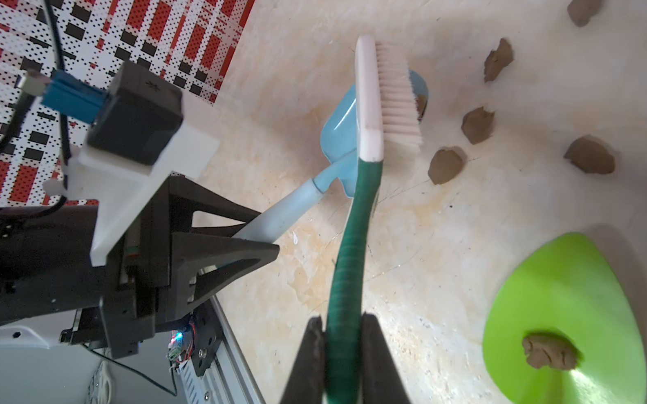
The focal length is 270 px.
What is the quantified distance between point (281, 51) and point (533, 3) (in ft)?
1.175

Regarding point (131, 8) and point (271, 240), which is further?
point (131, 8)

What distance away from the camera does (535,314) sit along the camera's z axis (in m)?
0.167

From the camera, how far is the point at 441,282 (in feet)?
0.695

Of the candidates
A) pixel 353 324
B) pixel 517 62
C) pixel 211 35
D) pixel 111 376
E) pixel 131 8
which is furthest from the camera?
pixel 111 376

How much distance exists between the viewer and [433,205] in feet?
0.738

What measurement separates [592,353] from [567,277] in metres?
0.037

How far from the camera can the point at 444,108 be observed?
232mm

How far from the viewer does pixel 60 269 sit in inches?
6.14

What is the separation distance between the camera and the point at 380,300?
0.246m

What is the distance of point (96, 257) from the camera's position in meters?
0.151

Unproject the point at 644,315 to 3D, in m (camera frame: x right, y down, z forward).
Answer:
(0.170, 0.056, 0.138)

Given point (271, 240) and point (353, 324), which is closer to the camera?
point (353, 324)

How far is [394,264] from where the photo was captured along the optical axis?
0.242 meters

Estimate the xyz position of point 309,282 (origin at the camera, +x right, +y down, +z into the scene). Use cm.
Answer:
(-1.4, 8.2, 31.2)

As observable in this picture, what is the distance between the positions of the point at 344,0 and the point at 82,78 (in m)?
0.490

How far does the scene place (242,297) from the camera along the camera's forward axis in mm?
395

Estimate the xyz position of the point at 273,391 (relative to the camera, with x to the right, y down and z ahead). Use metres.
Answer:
(-0.054, 0.194, 0.320)

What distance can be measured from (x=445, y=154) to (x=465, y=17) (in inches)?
4.92

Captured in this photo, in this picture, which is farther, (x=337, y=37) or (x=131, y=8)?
(x=131, y=8)

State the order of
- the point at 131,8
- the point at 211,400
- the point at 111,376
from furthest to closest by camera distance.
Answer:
the point at 111,376 > the point at 131,8 > the point at 211,400

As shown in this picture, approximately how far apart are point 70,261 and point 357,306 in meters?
0.161
